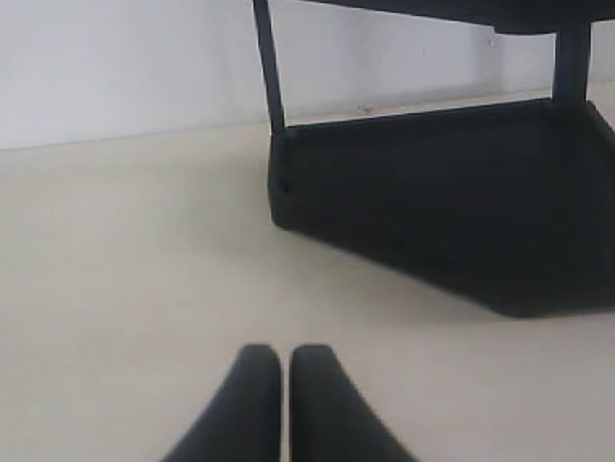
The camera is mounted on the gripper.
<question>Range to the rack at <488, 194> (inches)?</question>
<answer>20.6 inches from the camera.</answer>
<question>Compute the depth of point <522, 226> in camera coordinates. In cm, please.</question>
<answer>The camera is 48.4 centimeters from point <522, 226>.</answer>
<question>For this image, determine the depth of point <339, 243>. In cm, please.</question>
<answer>Looks like 50.9 centimeters.</answer>
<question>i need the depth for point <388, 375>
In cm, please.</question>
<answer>About 40.6 centimeters from the camera.</answer>
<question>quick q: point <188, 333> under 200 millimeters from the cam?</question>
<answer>no</answer>
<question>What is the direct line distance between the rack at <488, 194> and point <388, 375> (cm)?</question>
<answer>Roughly 17.1 centimeters in a straight line.</answer>
